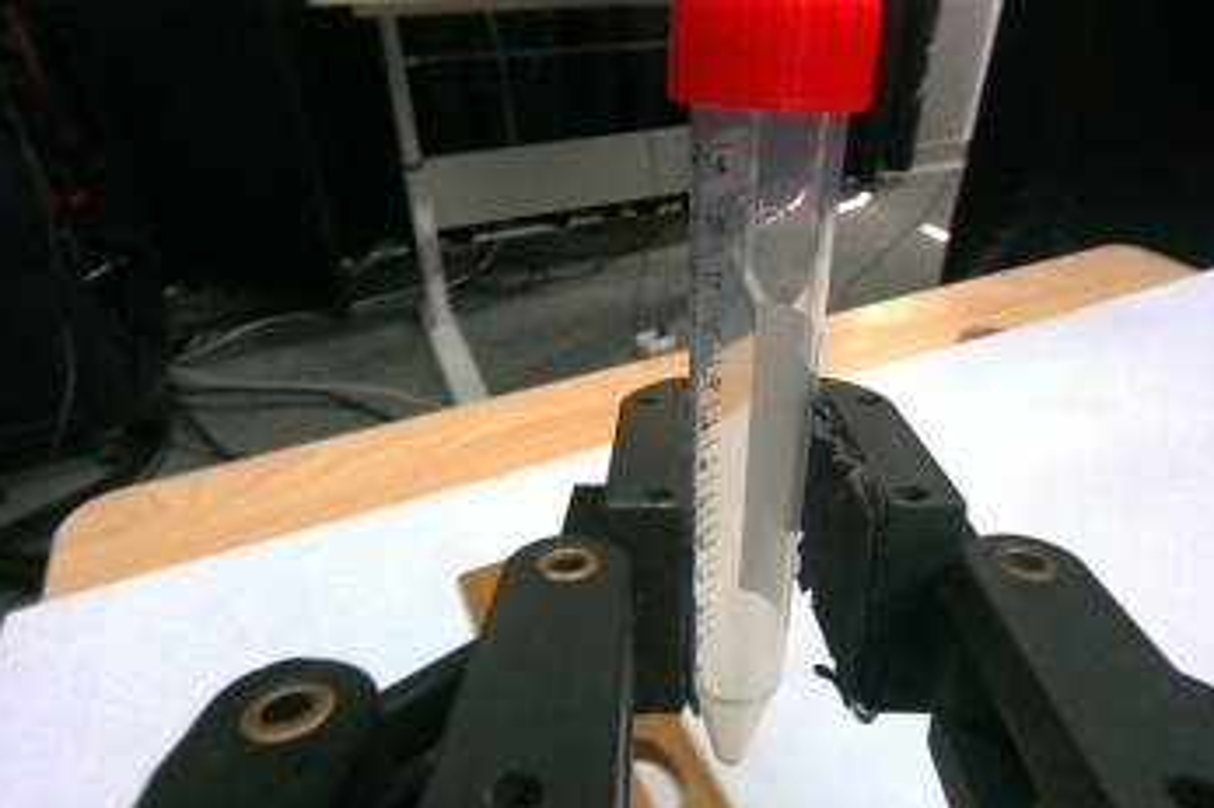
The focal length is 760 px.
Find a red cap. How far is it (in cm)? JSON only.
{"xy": [764, 54], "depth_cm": 6.4}
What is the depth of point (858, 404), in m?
0.094
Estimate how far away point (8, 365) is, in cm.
109.6
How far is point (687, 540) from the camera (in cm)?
7.8
